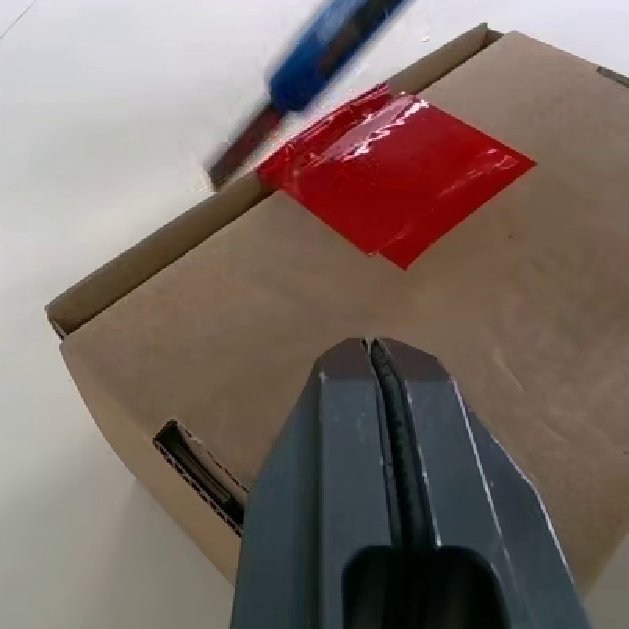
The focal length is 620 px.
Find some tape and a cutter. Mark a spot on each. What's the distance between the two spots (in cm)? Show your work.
Tape: pixel (395, 169), depth ≈ 14.0 cm
Cutter: pixel (337, 28), depth ≈ 13.5 cm
Offset in the image plane ≈ 3.3 cm
Depth offset = 14.0 - 13.5 = 0.5 cm
Distance = sqrt(offset in the image plane^2 + depth offset^2) = sqrt(3.3^2 + 0.5^2) = 3.3 cm
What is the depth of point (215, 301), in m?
0.117
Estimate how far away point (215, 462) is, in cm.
9.7
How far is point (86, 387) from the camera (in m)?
0.115
